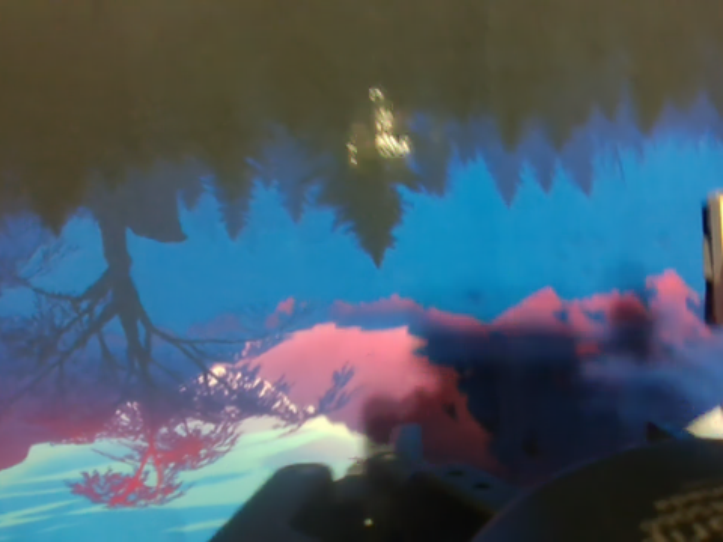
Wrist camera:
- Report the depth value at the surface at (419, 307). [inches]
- Approx. 16.6 inches
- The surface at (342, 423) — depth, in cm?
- Approx. 43.1 centimetres
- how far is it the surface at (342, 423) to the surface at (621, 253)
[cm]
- Approx. 20.4 centimetres
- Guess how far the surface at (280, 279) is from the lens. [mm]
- Approx. 426 millimetres
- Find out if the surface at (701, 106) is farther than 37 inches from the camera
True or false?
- False
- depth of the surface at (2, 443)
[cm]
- Approx. 44.6 centimetres
